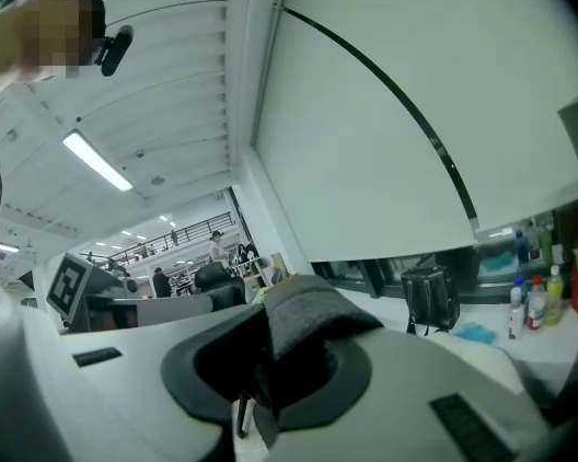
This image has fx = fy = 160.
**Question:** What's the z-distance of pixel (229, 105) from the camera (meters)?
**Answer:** 1.56 metres from the camera.

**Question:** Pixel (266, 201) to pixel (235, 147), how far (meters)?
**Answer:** Straight line: 1.00 metres.

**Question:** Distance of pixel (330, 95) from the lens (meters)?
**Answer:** Approximately 0.78 metres.

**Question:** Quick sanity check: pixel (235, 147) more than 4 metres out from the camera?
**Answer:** no

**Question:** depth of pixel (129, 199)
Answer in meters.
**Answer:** 2.14 metres from the camera.

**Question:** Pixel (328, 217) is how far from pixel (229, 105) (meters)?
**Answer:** 1.71 metres

